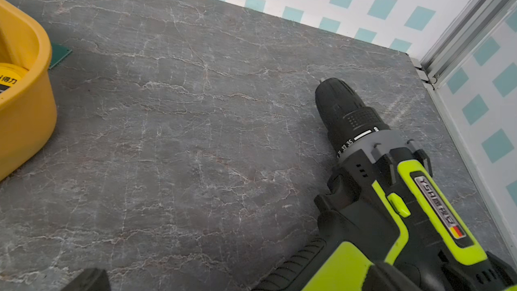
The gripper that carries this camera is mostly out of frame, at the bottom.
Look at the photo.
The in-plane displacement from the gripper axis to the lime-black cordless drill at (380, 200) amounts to 9 cm right and 3 cm down.
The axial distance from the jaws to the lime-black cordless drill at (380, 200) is 8 cm.
